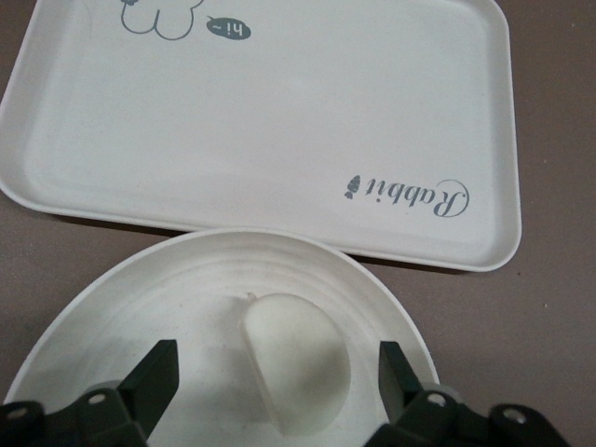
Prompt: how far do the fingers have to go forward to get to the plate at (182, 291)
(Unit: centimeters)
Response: 2.1 centimeters

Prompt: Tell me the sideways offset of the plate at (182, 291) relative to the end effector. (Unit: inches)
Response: 2.0 inches left

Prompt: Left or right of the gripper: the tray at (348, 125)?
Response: right

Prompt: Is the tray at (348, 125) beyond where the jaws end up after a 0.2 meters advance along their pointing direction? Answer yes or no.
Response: no

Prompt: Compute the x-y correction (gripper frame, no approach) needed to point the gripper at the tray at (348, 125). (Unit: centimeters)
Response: 4.1 centimeters right, 12.2 centimeters up

